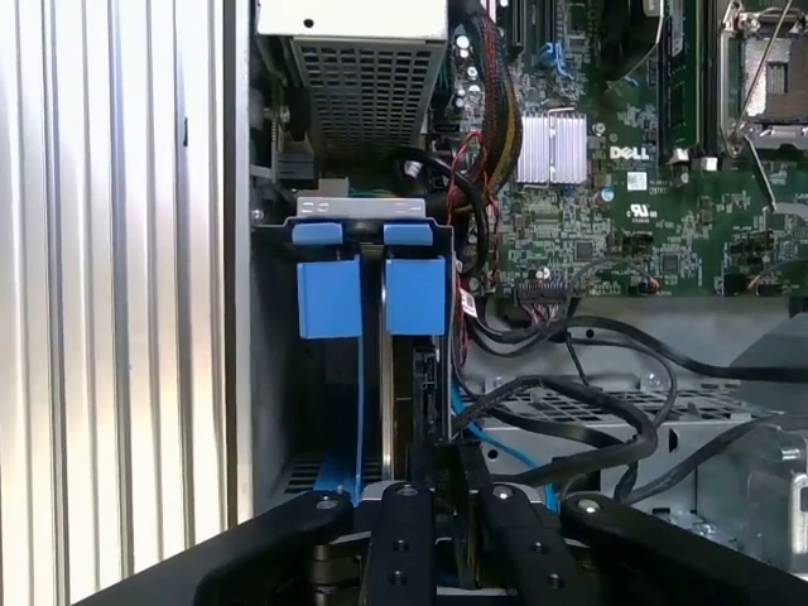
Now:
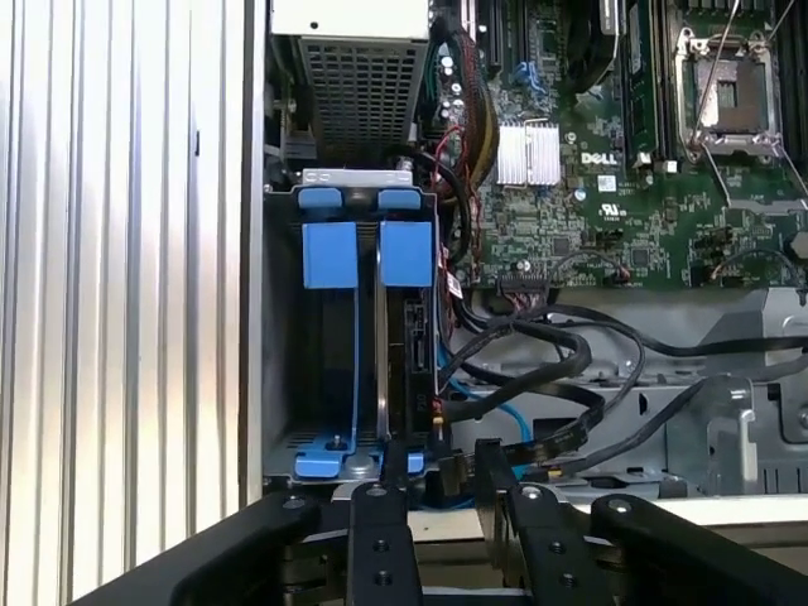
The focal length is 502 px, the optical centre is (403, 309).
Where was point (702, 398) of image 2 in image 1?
[744, 446]
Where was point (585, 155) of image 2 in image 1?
[614, 149]
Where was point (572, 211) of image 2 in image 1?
[597, 212]
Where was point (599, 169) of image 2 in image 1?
[628, 165]
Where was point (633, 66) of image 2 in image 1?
[673, 47]
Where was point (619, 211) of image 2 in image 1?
[649, 212]
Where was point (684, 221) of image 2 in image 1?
[721, 223]
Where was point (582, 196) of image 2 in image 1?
[609, 196]
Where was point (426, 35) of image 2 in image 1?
[443, 33]
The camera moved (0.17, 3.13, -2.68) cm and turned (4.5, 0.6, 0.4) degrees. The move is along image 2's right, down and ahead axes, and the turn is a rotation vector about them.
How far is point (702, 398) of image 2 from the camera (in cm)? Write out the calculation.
In image 1: (744, 446)
Lens distortion: small
Without the rotation = (744, 446) rotated by (-4.5, -0.6, -0.4) degrees = (746, 486)
Shift in y = 486 - 398 = 88 px
Pixels from centre = 486 - 309 = 177 px
Depth = (focal length * move down - pixels from centre * move ahead) / shift = (502 * 3.13 - 177 * (-2.68)) / 88 = (1571.26 - (-474.36)) / 88 = 2045.62 / 88 = 23.2 cm
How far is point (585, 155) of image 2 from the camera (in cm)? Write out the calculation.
In image 1: (614, 149)
Lens distortion: small
Without the rotation = (614, 149) rotated by (-4.5, -0.6, -0.4) degrees = (602, 191)
Shift in y = 191 - 155 = 36 px
Pixels from centre = 191 - 309 = -118 px
Depth = (focal length * move down - pixels from centre * move ahead) / shift = (502 * 3.13 - (-118) * (-2.68)) / 36 = (1571.26 - 316.24) / 36 = 1255.02 / 36 = 34.9 cm
